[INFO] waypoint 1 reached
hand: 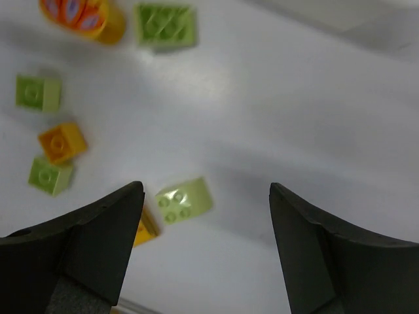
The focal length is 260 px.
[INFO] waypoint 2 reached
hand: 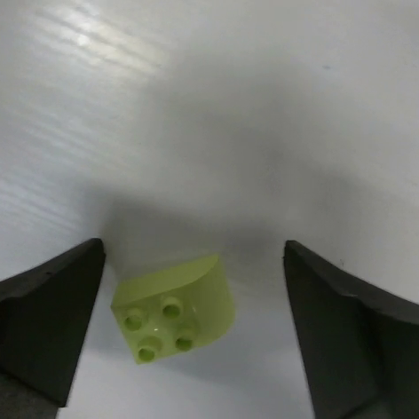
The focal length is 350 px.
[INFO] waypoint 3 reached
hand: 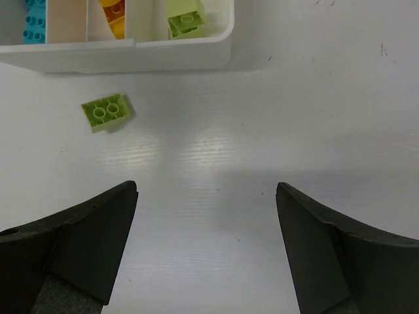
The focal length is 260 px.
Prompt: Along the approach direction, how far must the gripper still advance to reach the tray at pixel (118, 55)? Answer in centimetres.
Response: Approximately 14.6 cm.

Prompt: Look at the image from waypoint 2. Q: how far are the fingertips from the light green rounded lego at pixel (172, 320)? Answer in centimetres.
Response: Approximately 3.0 cm.

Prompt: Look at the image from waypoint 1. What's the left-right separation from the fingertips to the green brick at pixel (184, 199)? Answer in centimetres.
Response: Left by 2.5 cm.

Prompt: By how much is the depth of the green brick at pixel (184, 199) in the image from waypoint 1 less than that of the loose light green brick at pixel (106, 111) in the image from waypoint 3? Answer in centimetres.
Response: 5.5 cm.

